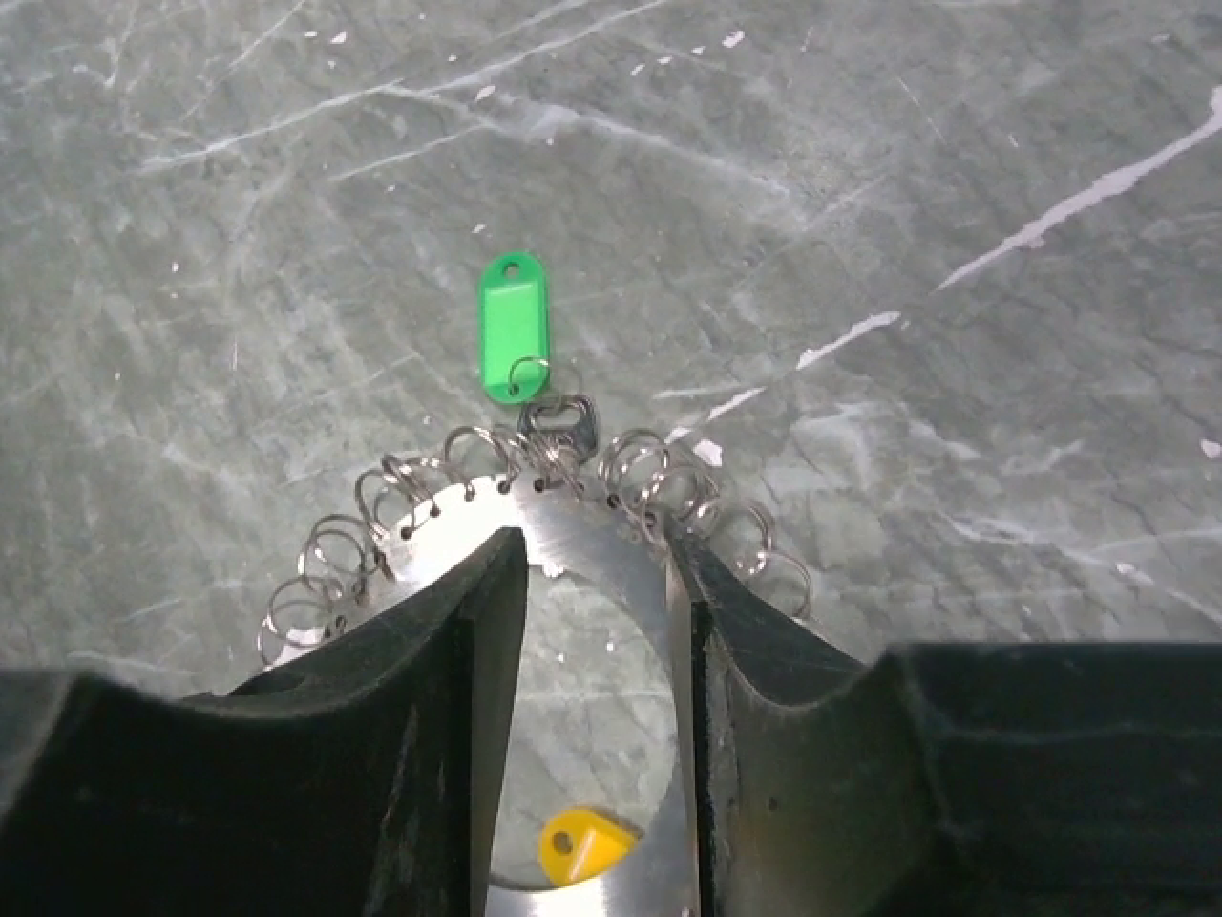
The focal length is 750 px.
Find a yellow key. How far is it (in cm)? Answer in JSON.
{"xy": [577, 841], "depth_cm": 19.8}
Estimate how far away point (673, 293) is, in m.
0.220
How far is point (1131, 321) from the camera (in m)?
0.188
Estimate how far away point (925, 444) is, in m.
0.195
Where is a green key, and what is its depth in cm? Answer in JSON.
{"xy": [510, 327], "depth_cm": 22.8}
